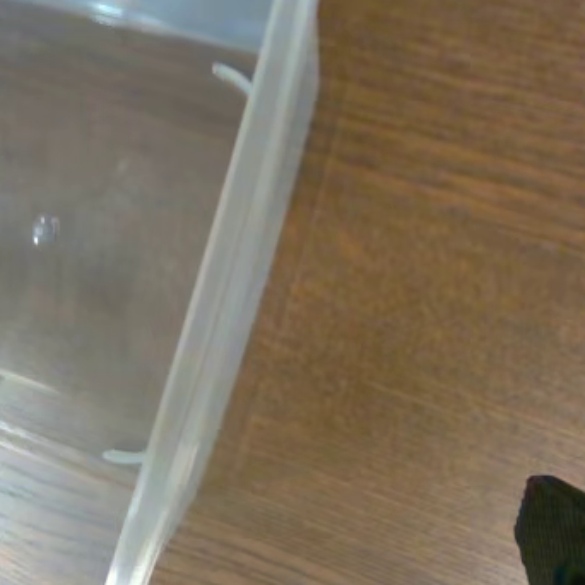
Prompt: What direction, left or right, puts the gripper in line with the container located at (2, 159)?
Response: left

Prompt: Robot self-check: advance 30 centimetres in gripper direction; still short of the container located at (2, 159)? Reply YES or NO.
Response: NO

